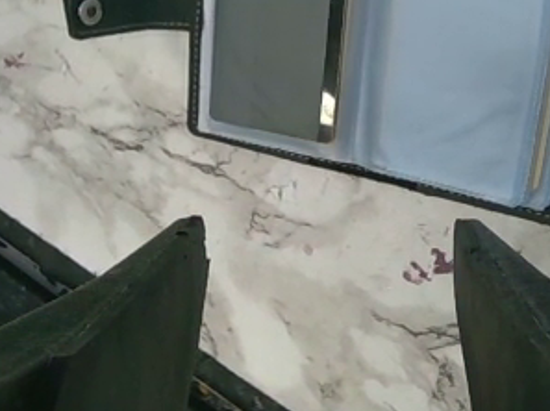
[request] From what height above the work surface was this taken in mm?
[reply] about 233 millimeters
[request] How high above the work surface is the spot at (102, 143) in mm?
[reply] about 0 millimeters
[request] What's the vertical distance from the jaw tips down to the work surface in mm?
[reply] about 108 millimeters
